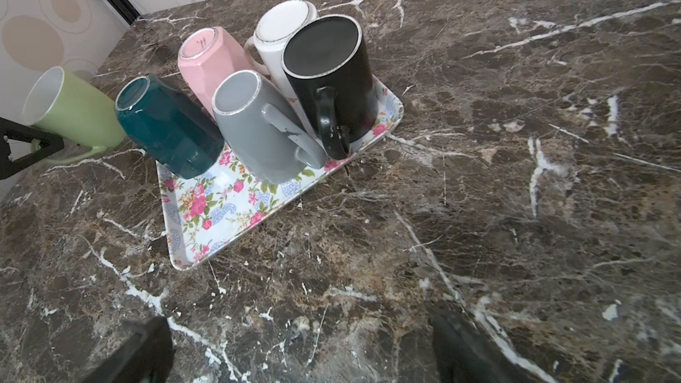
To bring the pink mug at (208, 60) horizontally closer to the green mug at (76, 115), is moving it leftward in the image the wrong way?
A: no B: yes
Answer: A: no
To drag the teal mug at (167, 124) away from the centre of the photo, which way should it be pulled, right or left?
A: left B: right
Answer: A: left
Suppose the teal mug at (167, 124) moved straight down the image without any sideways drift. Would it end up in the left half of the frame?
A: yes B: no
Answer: A: yes
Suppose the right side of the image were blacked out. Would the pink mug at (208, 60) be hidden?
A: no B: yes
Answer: A: no
